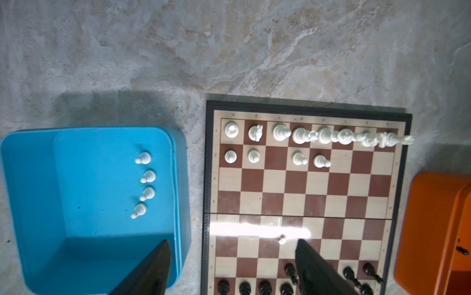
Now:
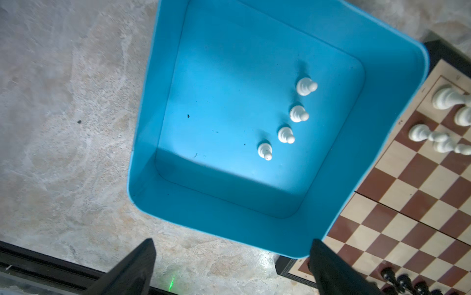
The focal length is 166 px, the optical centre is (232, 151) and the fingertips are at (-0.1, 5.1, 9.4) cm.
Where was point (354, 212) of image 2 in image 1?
[227, 229]
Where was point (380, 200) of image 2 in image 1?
[240, 212]
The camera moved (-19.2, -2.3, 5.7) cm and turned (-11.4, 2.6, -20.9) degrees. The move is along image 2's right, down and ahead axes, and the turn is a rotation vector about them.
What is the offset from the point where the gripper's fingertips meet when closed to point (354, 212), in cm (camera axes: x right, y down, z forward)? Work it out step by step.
In image 1: (227, 229)
Lens distortion: small
Corrected for the turn = (227, 229) rotated by (11.4, -2.6, 20.9) degrees = (200, 185)
Parallax in x = 200 - 354 = -154 px
Pixels from centre = 200 - 232 = -32 px
Depth = (focal length * move right - pixels from centre * move ahead) / parallax = (166 * (-19.2) - (-32) * 5.7) / (-154) = (-3187.2 - (-182.4)) / (-154) = -3004.8 / (-154) = 19.5 cm
Right of the camera ~ 14.4 cm
Down from the camera ~ 6.6 cm
From the fingertips = (right, down, depth) - fingertips = (14.4, 6.6, 19.5) - (-0.1, 5.1, 9.4) = (14.5, 1.5, 10.1) cm
Would the fingertips close on that exact spot? no
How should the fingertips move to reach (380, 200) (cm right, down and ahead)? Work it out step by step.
In image 1: (240, 212)
Lens distortion: small
Corrected for the turn = (240, 212) rotated by (11.4, -2.6, 20.9) degrees = (217, 175)
Parallax in x = 217 - 380 = -163 px
Pixels from centre = 217 - 232 = -15 px
Depth = (focal length * move right - pixels from centre * move ahead) / parallax = (166 * (-19.2) - (-15) * 5.7) / (-163) = (-3187.2 - (-85.5)) / (-163) = -3101.7 / (-163) = 19.0 cm
Right of the camera ~ 17.1 cm
Down from the camera ~ 5.3 cm
From the fingertips = (right, down, depth) - fingertips = (17.1, 5.3, 19.0) - (-0.1, 5.1, 9.4) = (17.2, 0.2, 9.6) cm
Would the fingertips close on that exact spot? no
